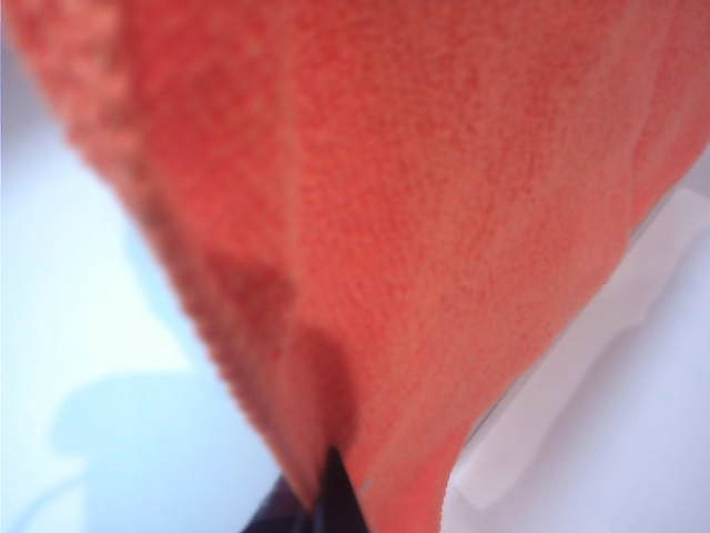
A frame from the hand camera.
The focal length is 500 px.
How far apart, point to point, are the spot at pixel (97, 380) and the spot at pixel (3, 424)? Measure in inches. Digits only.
1.4
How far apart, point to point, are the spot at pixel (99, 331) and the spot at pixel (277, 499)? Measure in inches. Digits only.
6.2
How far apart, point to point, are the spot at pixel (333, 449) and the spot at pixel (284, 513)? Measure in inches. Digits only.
0.7
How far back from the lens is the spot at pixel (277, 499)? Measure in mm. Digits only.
81
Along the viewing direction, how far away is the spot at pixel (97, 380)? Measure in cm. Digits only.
19.9
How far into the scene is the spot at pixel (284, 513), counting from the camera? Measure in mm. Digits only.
79
